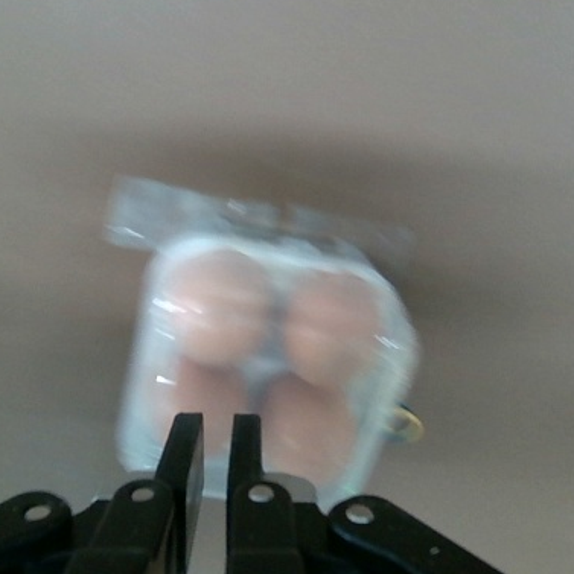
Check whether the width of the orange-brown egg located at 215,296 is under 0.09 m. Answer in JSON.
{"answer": true}
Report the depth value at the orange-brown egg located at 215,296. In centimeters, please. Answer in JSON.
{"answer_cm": 22.2}
